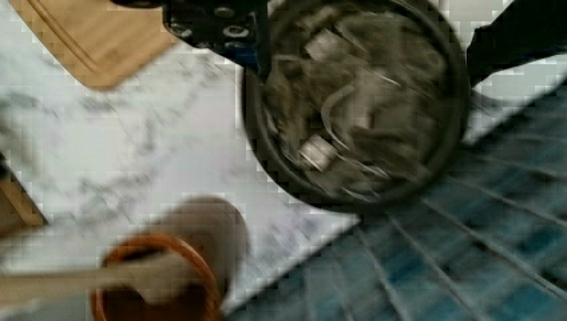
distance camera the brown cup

approx. 31.9 cm

